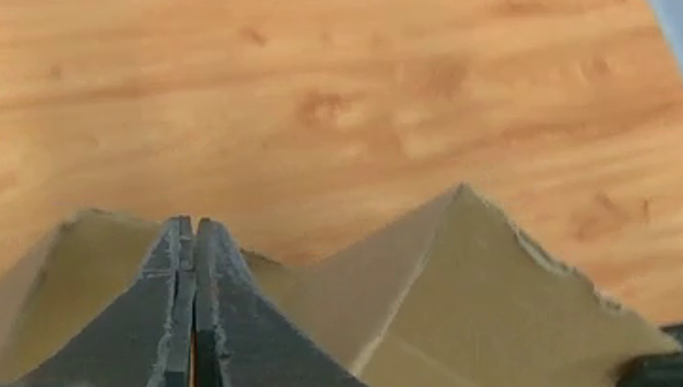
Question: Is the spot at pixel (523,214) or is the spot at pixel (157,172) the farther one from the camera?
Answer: The spot at pixel (523,214)

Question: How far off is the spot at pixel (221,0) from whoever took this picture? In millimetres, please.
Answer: 585 mm

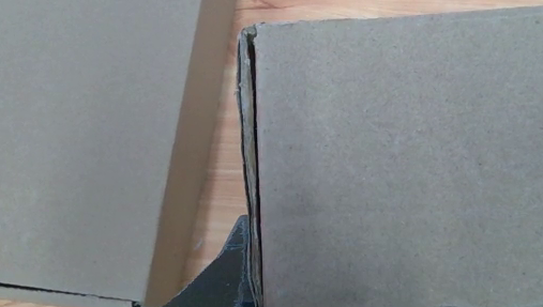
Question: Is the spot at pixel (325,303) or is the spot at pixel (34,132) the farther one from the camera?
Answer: The spot at pixel (34,132)

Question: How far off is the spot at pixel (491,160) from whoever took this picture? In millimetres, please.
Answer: 88 mm

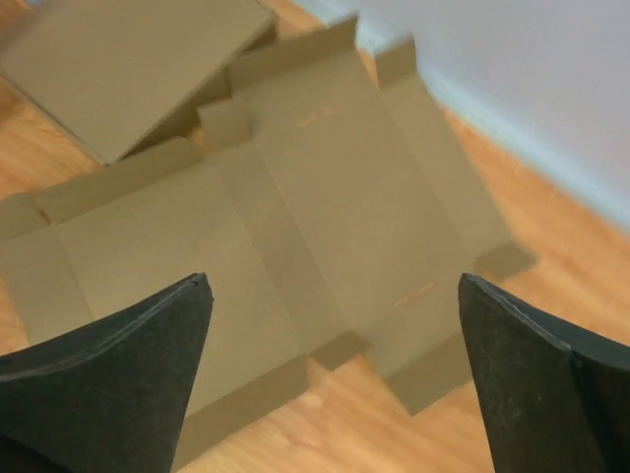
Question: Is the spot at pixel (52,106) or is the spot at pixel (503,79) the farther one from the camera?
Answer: The spot at pixel (503,79)

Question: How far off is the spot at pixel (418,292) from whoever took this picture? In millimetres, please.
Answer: 512 mm

